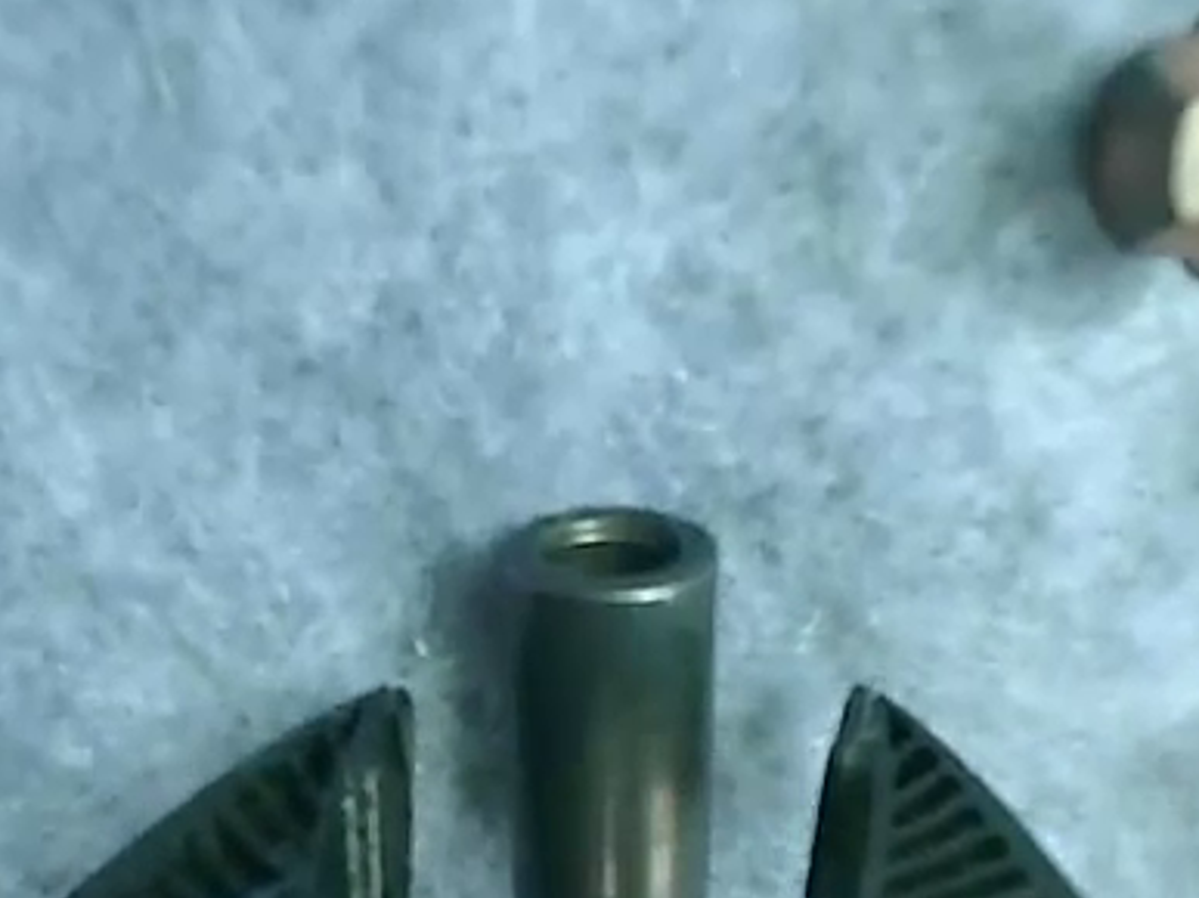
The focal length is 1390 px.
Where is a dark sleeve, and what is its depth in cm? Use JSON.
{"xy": [614, 729], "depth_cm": 11.0}
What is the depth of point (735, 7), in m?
0.105
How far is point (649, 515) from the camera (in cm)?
11.7
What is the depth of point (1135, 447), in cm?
11.6
